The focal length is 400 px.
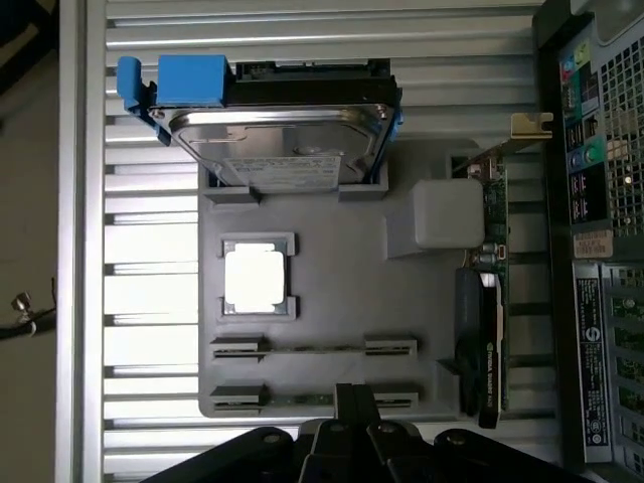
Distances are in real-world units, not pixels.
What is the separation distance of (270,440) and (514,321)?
0.860ft

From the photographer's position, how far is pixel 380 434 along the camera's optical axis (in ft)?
0.34

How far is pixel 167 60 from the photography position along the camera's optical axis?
0.15 m

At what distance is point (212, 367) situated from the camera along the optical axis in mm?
297

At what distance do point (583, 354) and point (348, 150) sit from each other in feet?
0.77

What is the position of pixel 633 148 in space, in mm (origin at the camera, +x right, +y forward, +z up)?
(183, 230, 57)

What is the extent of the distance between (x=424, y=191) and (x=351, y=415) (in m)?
0.09

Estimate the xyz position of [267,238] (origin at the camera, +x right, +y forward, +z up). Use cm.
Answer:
(-4.0, 29.1, 0.5)

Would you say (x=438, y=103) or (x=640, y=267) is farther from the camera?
(x=438, y=103)

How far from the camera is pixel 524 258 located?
30.8cm

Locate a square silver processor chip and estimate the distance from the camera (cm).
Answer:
(255,279), 28.6 cm

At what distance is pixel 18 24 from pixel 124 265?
3.847 feet

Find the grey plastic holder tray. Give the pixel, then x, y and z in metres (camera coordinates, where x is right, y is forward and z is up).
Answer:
[331, 292], at (0.008, 0.298, -0.035)

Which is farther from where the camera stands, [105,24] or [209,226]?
[105,24]

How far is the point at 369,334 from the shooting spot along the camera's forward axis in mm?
296

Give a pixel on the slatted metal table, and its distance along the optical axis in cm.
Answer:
[152,333], 30.6 cm

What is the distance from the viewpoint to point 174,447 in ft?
0.99

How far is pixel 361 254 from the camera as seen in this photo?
0.980ft

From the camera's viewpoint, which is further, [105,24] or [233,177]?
[105,24]

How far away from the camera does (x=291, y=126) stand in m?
0.17
